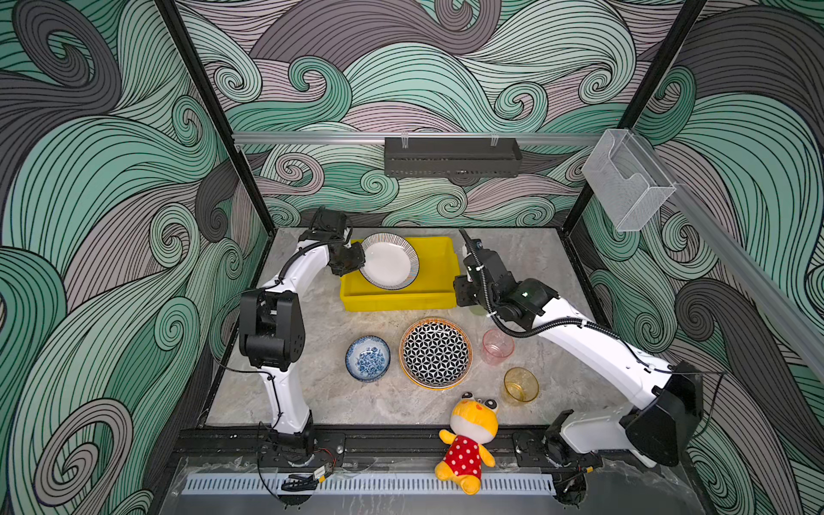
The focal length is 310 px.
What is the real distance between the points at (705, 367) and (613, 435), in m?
0.39
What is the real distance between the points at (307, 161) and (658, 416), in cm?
106.5
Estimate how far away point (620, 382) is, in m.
0.44
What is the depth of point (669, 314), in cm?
80.9
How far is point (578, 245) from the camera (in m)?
1.22
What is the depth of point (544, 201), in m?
1.20
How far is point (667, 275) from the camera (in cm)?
81.3
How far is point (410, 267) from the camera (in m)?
1.00
